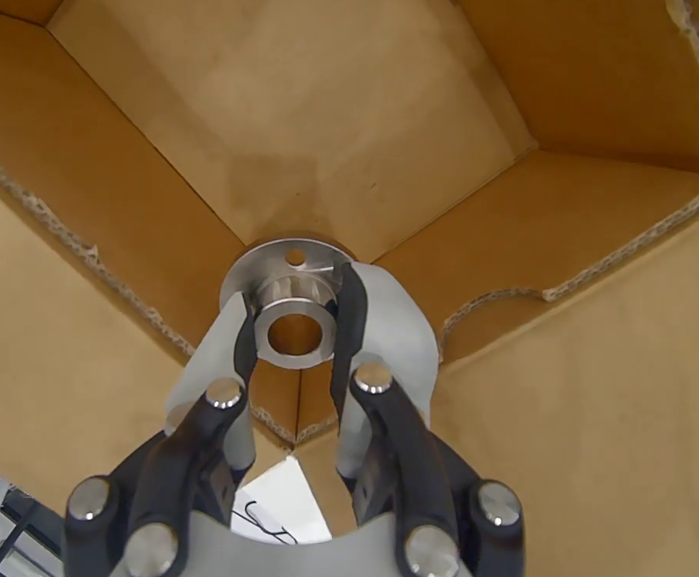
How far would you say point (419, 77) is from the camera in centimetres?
25.7

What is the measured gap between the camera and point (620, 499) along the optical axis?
0.146 m

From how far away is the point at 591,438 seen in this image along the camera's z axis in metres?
0.151

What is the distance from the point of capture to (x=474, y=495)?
0.235 ft

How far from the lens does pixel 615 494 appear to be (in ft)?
0.480

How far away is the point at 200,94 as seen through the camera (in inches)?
9.84

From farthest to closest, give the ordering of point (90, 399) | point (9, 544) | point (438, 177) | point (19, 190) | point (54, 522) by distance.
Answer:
point (54, 522)
point (9, 544)
point (438, 177)
point (90, 399)
point (19, 190)

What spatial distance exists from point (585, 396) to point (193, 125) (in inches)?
11.23

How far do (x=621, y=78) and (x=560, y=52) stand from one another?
38 mm

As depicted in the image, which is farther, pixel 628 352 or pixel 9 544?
pixel 9 544

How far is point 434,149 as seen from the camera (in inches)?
10.91

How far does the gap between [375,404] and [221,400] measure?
0.035 metres

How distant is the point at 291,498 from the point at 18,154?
1.466 feet

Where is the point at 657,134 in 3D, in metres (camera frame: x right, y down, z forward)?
(0.136, -0.068, 0.168)

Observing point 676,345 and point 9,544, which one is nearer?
point 676,345

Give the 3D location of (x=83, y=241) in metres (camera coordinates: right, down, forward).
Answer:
(-0.115, -0.021, 0.144)

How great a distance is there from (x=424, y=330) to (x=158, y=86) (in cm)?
26.1

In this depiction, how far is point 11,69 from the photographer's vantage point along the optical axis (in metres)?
0.169

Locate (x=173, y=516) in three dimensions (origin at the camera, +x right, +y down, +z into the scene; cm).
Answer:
(-2.9, 3.8, 5.6)

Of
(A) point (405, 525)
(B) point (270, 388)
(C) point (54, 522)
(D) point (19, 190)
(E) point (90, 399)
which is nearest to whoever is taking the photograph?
(A) point (405, 525)

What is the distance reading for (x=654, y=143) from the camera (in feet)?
0.570

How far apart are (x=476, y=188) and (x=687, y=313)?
0.172m

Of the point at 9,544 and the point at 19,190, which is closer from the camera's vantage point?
the point at 19,190
